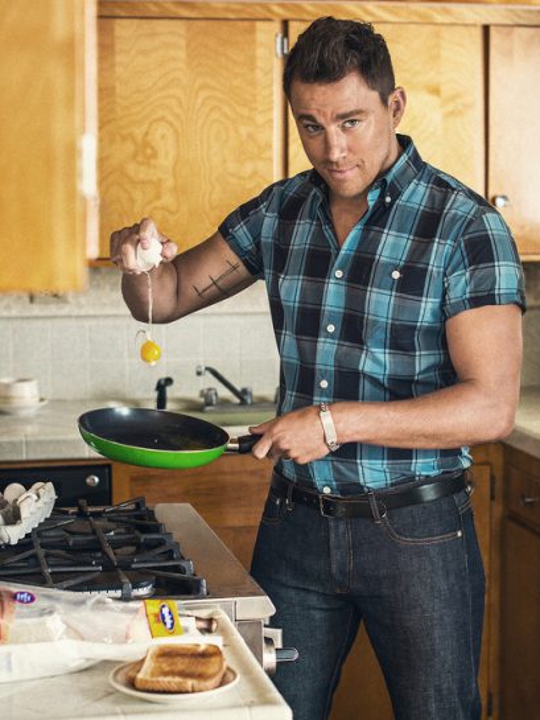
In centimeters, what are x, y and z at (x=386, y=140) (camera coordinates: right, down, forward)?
(21, -40, 222)

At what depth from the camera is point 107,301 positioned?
383 cm

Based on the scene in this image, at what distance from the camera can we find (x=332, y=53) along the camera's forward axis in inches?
83.6

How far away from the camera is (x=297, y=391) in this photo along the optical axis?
231cm

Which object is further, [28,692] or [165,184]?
[165,184]

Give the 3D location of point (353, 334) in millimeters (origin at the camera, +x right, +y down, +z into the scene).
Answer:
(151, -46, 2233)

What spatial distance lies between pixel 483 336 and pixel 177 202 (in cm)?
155

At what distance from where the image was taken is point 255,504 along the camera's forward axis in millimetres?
3349

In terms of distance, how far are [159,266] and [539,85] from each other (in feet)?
5.42

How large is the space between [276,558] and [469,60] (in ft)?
6.00

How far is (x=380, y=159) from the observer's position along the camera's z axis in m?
2.22

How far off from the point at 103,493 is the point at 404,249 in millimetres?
1383

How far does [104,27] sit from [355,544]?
6.04 ft

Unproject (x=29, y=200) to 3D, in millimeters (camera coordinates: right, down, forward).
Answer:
(-215, -143, 1100)

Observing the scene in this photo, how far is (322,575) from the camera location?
2216 mm

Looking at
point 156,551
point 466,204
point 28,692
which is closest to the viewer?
point 28,692

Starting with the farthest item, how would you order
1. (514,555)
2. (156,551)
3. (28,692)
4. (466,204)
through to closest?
(514,555), (466,204), (156,551), (28,692)

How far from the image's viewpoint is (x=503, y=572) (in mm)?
3458

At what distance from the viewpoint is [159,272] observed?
8.03 ft

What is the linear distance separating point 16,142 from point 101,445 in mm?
988

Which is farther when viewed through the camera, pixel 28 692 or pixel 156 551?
pixel 156 551

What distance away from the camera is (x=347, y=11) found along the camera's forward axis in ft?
11.2
